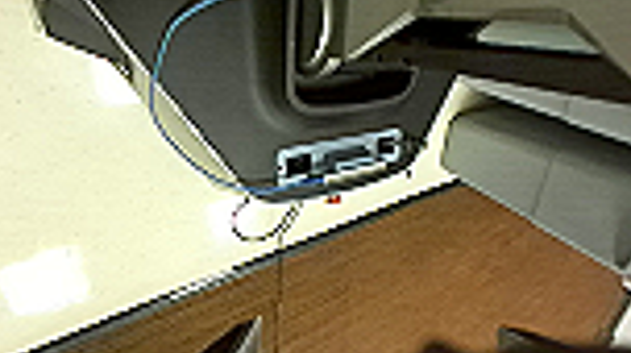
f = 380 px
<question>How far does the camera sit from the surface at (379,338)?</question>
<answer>The camera is 153.9 centimetres from the surface at (379,338).</answer>
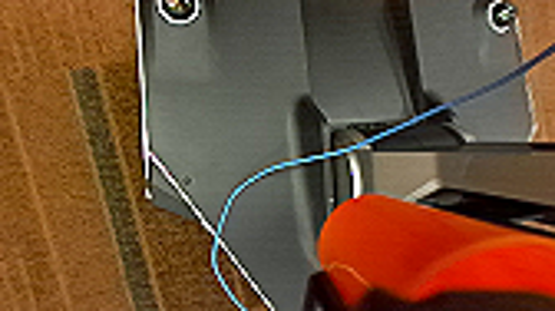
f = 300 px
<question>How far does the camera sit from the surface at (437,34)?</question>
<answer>The camera is 51.1 centimetres from the surface at (437,34).</answer>
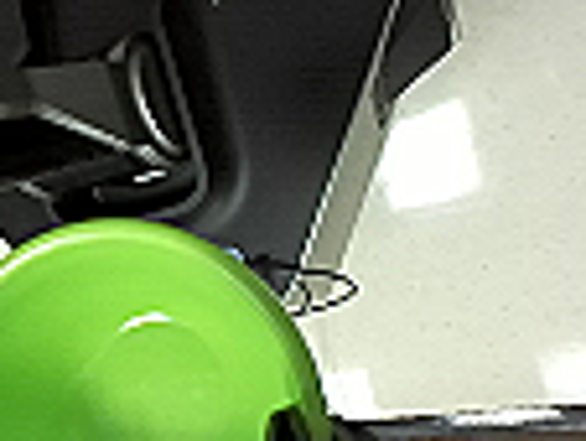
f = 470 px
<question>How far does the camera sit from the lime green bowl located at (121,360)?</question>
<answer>The camera is 17.5 centimetres from the lime green bowl located at (121,360).</answer>
